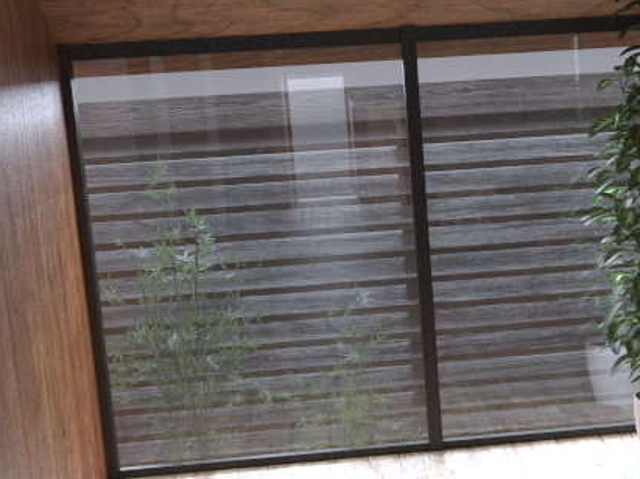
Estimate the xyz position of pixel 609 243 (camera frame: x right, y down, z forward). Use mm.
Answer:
(979, 10, 4616)

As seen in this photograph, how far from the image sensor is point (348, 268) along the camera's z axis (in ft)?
16.6

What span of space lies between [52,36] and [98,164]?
0.46 metres

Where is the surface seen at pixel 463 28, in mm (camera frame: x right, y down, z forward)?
(509, -747, 4922)

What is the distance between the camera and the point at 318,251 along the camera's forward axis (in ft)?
16.6

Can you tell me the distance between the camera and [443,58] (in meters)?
4.96

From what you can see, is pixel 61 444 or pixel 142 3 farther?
pixel 142 3

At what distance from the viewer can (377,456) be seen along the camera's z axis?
511 centimetres

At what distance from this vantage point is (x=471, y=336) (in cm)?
509

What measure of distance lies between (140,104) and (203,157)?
0.28 m

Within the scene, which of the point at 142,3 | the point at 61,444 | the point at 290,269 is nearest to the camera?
the point at 61,444

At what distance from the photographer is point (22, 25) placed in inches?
174

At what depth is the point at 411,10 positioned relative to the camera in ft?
15.8

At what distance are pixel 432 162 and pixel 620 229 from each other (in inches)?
33.9

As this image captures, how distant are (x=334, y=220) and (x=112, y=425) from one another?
1.10 metres

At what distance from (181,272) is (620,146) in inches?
64.2

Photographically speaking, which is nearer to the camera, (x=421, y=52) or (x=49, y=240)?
(x=49, y=240)

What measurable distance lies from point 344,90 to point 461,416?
127 centimetres

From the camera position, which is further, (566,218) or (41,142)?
(566,218)

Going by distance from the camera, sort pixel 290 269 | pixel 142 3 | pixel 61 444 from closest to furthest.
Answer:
pixel 61 444 → pixel 142 3 → pixel 290 269

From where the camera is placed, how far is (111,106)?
4988 millimetres

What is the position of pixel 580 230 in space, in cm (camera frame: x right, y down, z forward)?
(96, -3, 503)

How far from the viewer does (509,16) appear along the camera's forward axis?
192 inches
